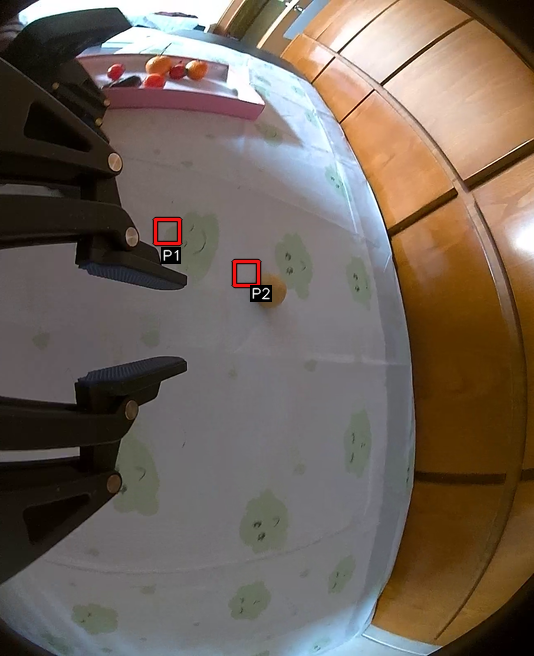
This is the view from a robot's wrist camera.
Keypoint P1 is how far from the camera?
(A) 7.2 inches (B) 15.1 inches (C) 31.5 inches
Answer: (A) 7.2 inches
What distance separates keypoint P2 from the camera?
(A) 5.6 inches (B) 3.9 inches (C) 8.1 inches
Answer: (C) 8.1 inches
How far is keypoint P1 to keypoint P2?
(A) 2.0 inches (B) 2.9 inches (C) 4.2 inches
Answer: (B) 2.9 inches
